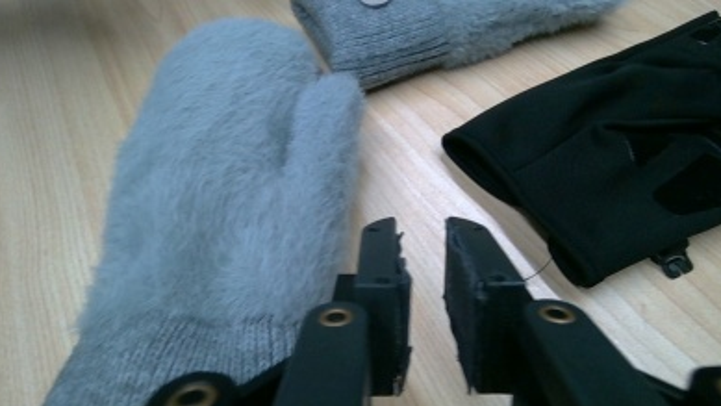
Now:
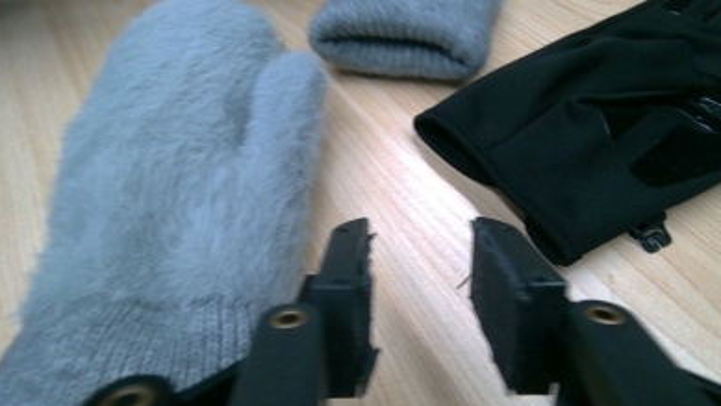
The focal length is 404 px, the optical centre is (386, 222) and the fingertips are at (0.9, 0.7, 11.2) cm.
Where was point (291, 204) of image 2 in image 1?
[334, 225]
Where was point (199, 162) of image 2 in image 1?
[246, 182]
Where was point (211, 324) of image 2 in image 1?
[262, 342]
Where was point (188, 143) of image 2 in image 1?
[235, 163]
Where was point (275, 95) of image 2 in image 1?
[316, 117]
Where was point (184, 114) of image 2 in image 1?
[231, 134]
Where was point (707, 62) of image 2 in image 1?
out of view
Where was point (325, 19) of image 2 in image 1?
[355, 42]
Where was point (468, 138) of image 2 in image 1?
[495, 158]
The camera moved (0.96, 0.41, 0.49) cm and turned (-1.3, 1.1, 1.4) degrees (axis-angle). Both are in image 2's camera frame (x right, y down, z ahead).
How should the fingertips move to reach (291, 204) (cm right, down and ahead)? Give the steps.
In image 1: (334, 225)
Lens distortion: small
With the camera's turn undone = (334, 225) rotated by (1.3, -1.1, -1.4) degrees = (326, 217)
Parallax in x = 326 − 291 = 35 px
Pixels from centre = 326 − 386 = -60 px
Depth = (focal length × move right − pixels from centre × move ahead) ÷ parallax = (404 × 0.96 − (-60) × 0.49) ÷ 35 = (387.84 − (-29.4)) ÷ 35 = 417.24 ÷ 35 = 11.9 cm
Right of the camera = (x − centre x) × depth ÷ focal length = (291 − 386) × 11.9 ÷ 404 = -2.8 cm
Down from the camera = (y − centre y) × depth ÷ focal length = (204 − 222) × 11.9 ÷ 404 = -0.5 cm
Offset = (right, down, depth) − fingertips = (-2.8, -0.5, 11.9) − (0.9, 0.7, 11.2) = (-3.7, -1.2, 0.7) cm
If I closed now, would that point be between the fingertips? maybe
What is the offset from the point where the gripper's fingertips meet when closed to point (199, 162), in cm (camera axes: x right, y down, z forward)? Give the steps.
In image 1: (246, 182)
Lens distortion: small
With the camera's turn undone = (246, 182) rotated by (1.3, -1.1, -1.4) degrees = (236, 176)
Parallax in x = 236 − 199 = 37 px
Pixels from centre = 236 − 386 = -150 px
Depth = (focal length × move right − pixels from centre × move ahead) ÷ parallax = (404 × 0.96 − (-150) × 0.49) ÷ 37 = (387.84 − (-73.5)) ÷ 37 = 461.34 ÷ 37 = 12.5 cm
Right of the camera = (x − centre x) × depth ÷ focal length = (199 − 386) × 12.5 ÷ 404 = -5.8 cm
Down from the camera = (y − centre y) × depth ÷ focal length = (162 − 222) × 12.5 ÷ 404 = -1.9 cm
Offset = (right, down, depth) − fingertips = (-5.8, -1.9, 12.5) − (0.9, 0.7, 11.2) = (-6.7, -2.6, 1.3) cm
If I closed now, would that point be between the fingertips? no
